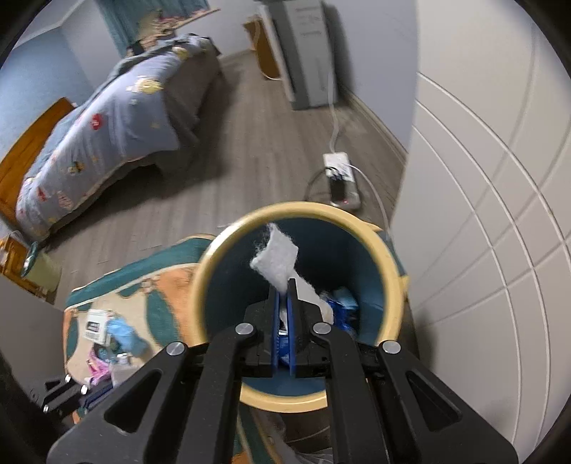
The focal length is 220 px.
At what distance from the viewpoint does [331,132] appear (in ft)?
2.62

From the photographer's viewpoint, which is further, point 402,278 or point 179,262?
point 179,262

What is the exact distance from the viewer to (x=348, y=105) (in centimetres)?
88.8

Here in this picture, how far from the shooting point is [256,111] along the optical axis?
1.05 metres

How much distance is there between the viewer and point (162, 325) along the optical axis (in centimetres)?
27.7

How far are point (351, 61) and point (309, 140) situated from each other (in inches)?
16.10

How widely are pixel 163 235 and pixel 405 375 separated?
82.8 centimetres

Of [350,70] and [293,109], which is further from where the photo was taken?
[293,109]

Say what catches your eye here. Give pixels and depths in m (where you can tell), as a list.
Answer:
- white box (94, 323)
- power strip (340, 179): 0.528 m
- bed (107, 136): 0.631 m
- white tissue (277, 258): 0.109 m
- white wall panel (481, 232)

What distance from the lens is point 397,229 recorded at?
443 millimetres

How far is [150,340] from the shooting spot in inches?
10.61

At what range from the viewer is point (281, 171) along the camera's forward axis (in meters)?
0.74

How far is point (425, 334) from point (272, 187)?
601 millimetres

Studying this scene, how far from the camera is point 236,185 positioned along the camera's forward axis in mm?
760

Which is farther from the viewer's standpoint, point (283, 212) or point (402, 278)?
point (283, 212)

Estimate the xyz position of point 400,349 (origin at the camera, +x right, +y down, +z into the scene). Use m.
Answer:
(0.043, 0.042, 0.063)

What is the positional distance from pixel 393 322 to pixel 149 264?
1.226 ft

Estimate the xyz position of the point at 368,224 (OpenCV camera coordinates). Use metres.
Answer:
(0.106, -0.011, 0.256)
